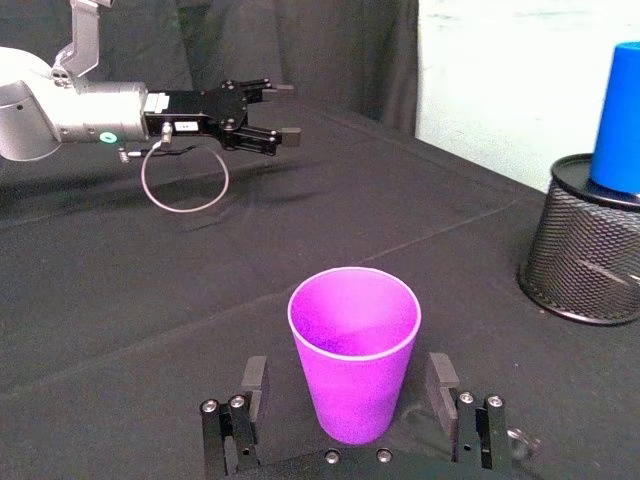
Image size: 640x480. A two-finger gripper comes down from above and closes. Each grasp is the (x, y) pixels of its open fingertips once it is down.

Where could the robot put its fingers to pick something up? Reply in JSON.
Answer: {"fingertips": [[271, 343], [436, 350]]}

